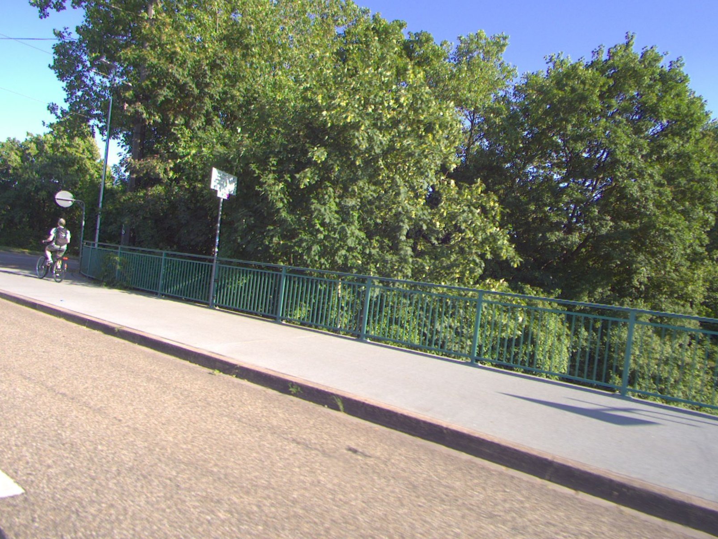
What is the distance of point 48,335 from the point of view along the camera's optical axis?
720 cm

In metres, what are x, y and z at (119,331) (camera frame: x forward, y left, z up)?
(7.69, 4.08, -1.02)

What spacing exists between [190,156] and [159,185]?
3.52 meters

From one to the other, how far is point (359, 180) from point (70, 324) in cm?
650

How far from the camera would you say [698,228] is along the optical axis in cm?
1931

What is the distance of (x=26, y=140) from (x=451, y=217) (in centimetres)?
4829

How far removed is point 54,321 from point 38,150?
129ft

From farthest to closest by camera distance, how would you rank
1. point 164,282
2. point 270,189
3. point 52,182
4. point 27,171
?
point 52,182 → point 27,171 → point 164,282 → point 270,189

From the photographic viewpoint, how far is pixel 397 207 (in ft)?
34.1

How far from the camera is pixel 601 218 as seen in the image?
2139 cm

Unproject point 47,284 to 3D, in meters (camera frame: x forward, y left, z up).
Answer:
(13.22, 9.07, -0.43)

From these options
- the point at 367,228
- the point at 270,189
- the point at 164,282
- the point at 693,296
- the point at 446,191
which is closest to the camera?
the point at 270,189

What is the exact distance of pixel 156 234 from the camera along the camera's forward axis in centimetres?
1588

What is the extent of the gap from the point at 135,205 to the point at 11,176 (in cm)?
3726

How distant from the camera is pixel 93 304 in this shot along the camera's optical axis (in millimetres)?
10210

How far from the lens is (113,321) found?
827 cm

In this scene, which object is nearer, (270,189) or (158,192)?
(270,189)

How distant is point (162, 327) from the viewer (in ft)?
27.1

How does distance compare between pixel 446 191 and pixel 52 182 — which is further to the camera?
pixel 52 182

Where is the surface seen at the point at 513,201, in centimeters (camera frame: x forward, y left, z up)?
(2282, -801, 341)

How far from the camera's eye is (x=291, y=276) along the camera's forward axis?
1236 cm

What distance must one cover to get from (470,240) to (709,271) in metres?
16.9

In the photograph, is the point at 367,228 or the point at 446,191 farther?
the point at 367,228
